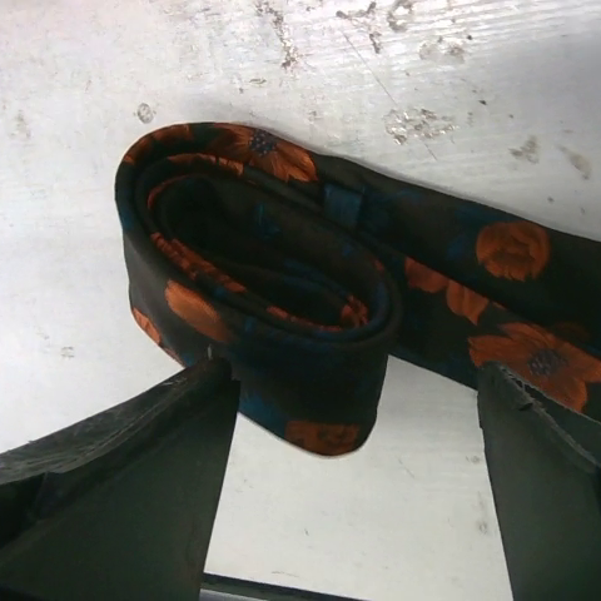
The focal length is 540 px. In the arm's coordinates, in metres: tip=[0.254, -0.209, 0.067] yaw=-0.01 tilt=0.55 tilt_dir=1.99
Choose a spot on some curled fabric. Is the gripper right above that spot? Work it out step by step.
Curled fabric: pixel (313, 268)
Going straight down, the gripper lands at: (352, 368)
Offset right in the picture ~ -0.024 m
Offset up in the picture ~ 0.016 m
Picture right, in the arm's axes = (cos(yaw), sin(yaw)) = (cos(-0.01), sin(-0.01)) = (1.000, -0.010)
Picture up, in the arm's axes = (-sin(yaw), cos(yaw)) = (0.010, 1.000)
Move = offset right * picture right + offset up * picture up = -0.024 * (1.000, -0.010) + 0.016 * (0.010, 1.000) = (-0.024, 0.016) m
New position = tip + move = (0.254, -0.209) + (-0.024, 0.016) = (0.230, -0.193) m
Length of the move = sqrt((-0.024)**2 + 0.016**2) = 0.029 m
Lined up (within 0.02 m)? 0.029 >= 0.02, so no
